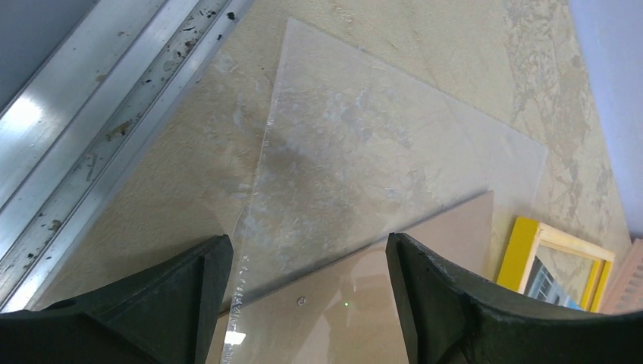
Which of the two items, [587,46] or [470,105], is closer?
[470,105]

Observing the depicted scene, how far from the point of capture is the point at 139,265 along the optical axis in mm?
133

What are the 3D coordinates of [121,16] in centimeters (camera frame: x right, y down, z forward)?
(-7.4, -6.1, 11.7)

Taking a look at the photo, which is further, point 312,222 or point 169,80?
point 312,222

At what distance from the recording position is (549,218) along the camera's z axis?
0.369 metres

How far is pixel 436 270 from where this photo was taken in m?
0.097

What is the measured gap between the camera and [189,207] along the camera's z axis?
0.459ft

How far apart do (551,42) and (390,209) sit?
0.236m

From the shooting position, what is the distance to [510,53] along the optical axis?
260mm

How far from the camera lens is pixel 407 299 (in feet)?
0.410

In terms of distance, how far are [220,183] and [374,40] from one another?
0.375 ft

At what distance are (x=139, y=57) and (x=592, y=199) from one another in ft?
1.803

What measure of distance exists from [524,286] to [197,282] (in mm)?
302

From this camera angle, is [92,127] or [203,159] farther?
[203,159]

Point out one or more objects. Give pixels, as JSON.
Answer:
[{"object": "clear sheet", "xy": [364, 152]}]

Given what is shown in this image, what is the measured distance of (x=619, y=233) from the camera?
555 millimetres

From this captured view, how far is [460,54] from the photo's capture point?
22.4cm

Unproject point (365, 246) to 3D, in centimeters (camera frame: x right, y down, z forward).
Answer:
(2.5, 3.8, 20.5)
